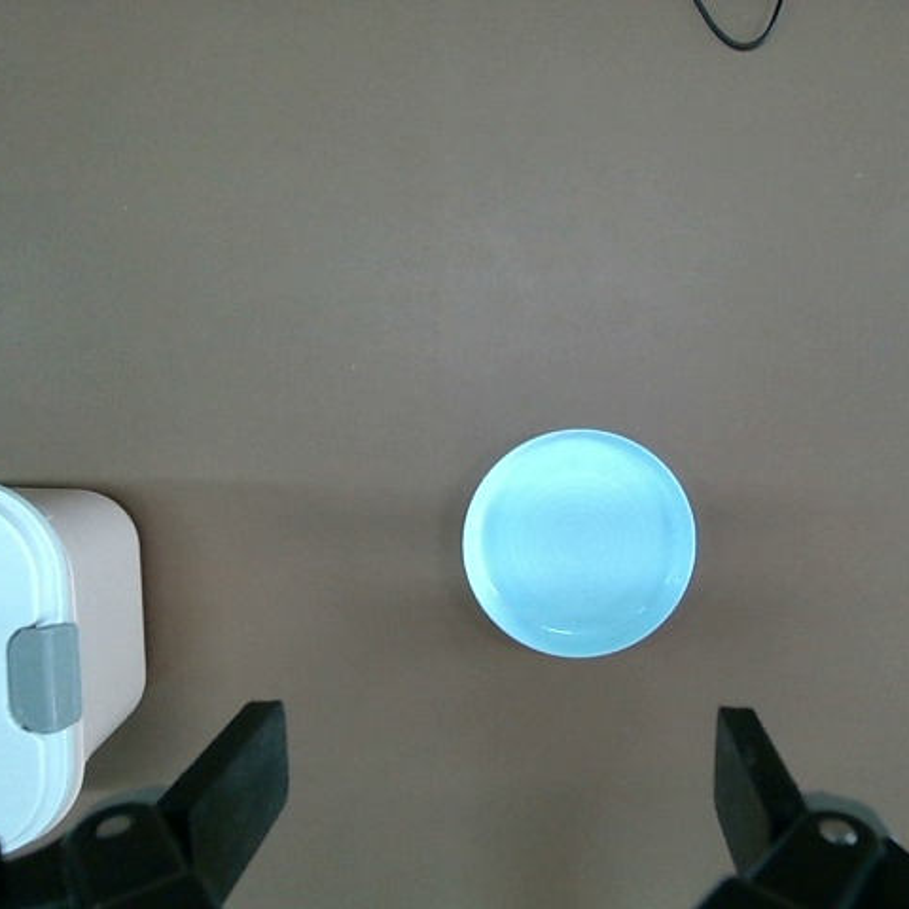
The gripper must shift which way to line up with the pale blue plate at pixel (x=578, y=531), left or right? right
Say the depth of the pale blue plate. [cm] 58.9
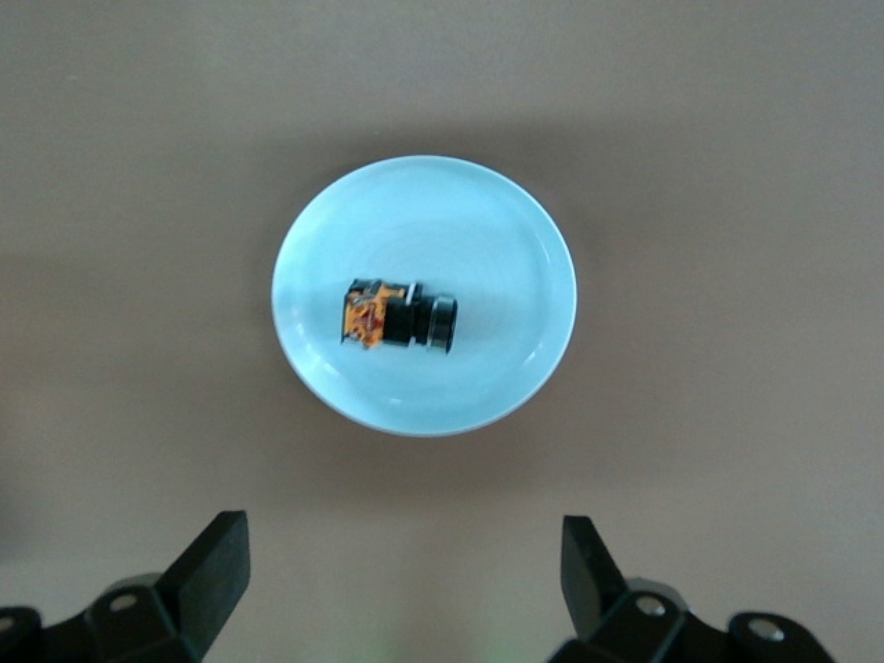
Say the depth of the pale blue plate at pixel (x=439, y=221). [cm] 31.5
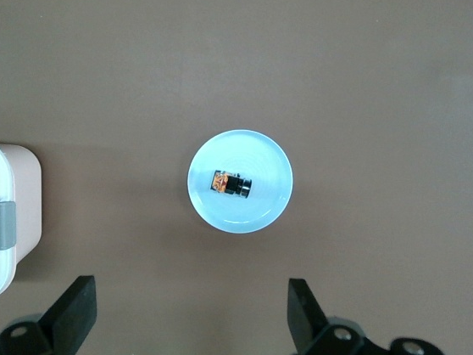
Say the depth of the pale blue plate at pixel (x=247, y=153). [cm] 57.9
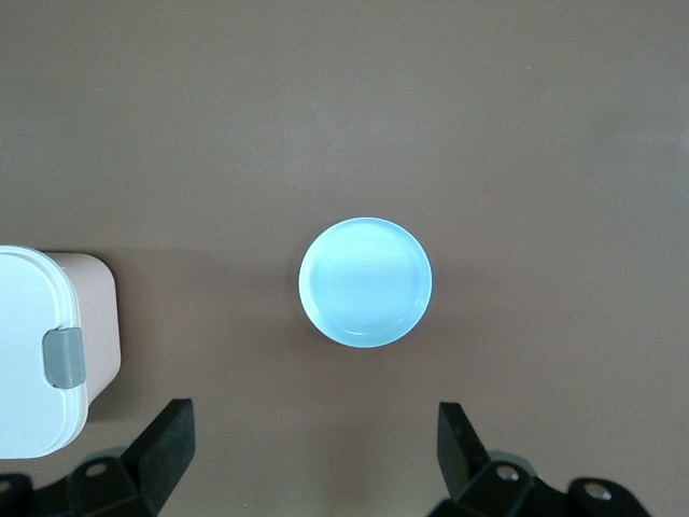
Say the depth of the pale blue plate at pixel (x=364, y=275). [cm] 58.6
